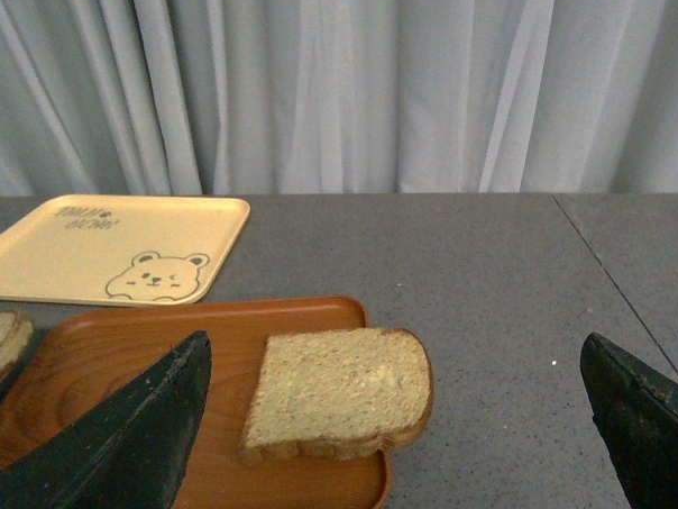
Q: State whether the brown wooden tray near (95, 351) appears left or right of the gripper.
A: left
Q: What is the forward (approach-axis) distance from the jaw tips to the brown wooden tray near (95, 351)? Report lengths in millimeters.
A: 235mm
